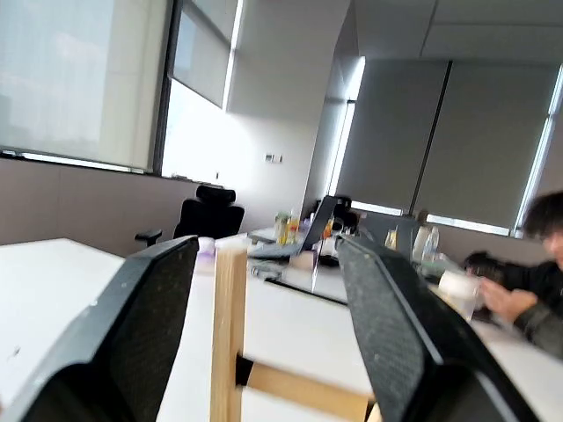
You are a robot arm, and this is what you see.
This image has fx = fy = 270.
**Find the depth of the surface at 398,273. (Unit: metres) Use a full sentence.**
The depth of the surface at 398,273 is 0.067 metres.

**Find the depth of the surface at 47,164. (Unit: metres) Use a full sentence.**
The depth of the surface at 47,164 is 1.193 metres.

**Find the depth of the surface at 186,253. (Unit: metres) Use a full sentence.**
The depth of the surface at 186,253 is 0.091 metres.

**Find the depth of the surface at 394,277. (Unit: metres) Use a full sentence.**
The depth of the surface at 394,277 is 0.066 metres.

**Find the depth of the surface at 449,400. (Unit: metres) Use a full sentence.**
The depth of the surface at 449,400 is 0.052 metres.

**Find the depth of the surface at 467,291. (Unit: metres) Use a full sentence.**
The depth of the surface at 467,291 is 0.613 metres.

